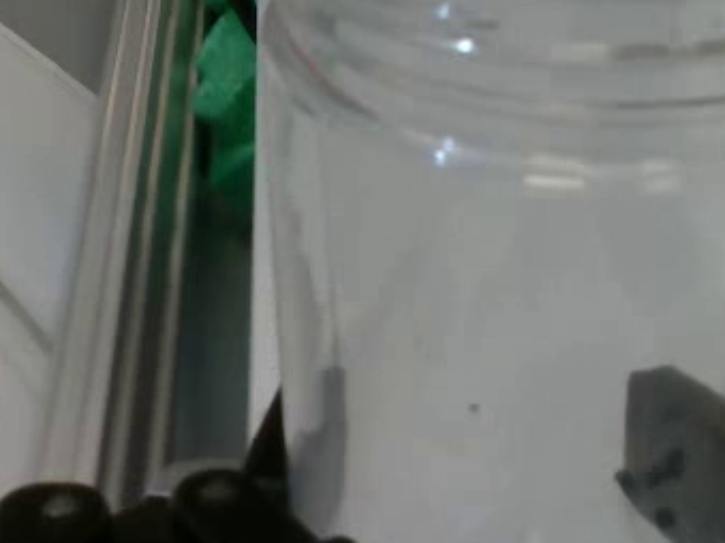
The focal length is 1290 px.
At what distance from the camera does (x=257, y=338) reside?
0.639 metres

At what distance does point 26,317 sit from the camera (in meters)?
0.818

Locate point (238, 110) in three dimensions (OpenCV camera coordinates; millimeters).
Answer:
(-89, -117, 924)

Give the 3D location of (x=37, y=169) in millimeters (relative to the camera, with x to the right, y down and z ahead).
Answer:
(-231, -72, 902)

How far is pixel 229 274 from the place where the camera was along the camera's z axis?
40.57 inches

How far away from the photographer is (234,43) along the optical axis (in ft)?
3.136

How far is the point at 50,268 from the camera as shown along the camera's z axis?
858 millimetres

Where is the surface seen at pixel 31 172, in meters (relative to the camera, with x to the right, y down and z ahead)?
(-0.234, -0.070, 0.895)

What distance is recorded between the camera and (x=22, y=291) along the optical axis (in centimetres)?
82.8

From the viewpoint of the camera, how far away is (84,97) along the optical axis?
0.989 meters

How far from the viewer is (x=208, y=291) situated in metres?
0.994

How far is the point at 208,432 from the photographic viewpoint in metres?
0.905
